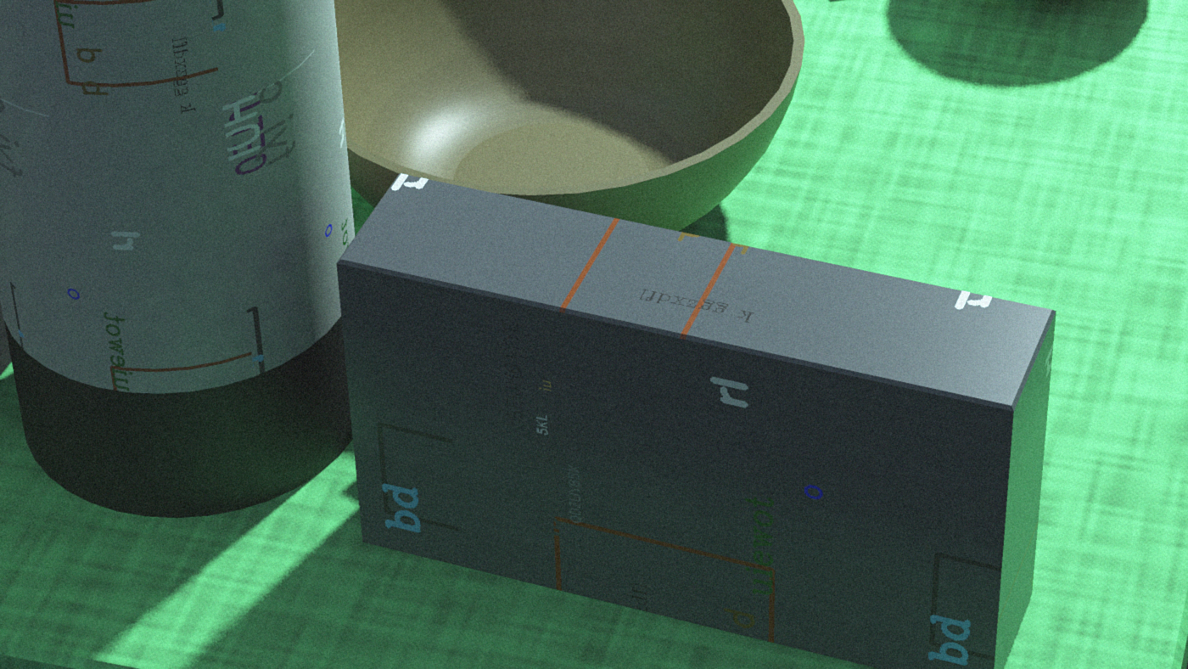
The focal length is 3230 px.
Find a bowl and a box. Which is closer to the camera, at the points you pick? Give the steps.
Bowl: pixel (568, 98), depth ≈ 91.5 cm
Box: pixel (697, 426), depth ≈ 71.7 cm
Comparison: 71.7 < 91.5
Closer: box
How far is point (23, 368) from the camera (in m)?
0.786
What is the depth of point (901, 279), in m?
0.716
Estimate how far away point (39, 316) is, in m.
0.763
